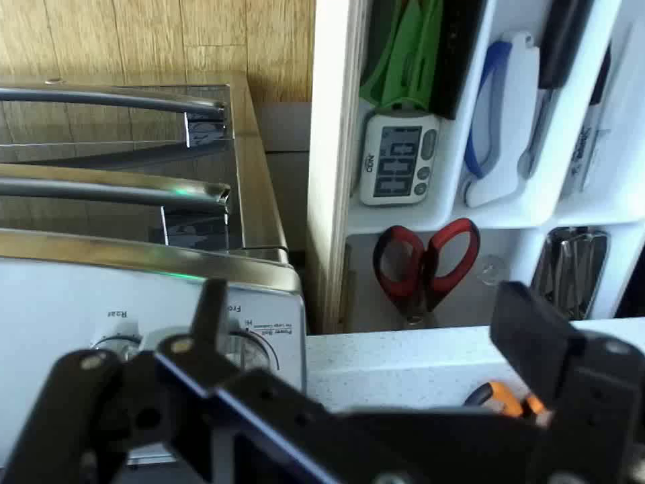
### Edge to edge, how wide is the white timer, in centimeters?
6.1

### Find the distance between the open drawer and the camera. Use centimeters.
40.9

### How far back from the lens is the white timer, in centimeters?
41.8

